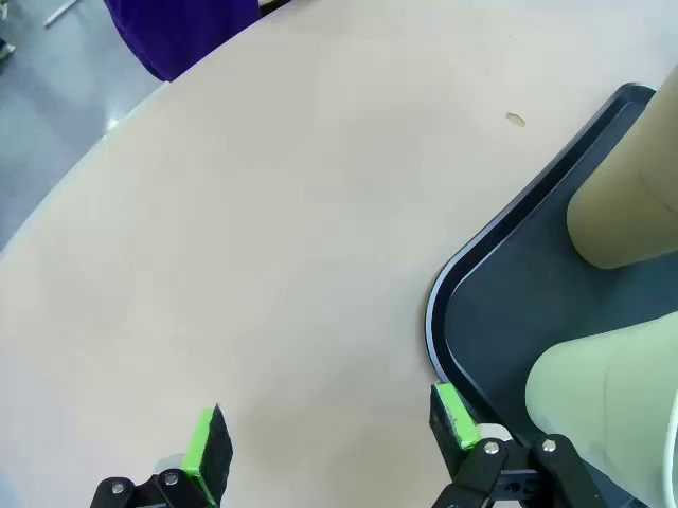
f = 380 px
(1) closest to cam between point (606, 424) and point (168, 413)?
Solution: point (606, 424)
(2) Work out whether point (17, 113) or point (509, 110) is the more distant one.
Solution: point (17, 113)
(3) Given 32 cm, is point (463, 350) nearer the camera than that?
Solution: yes
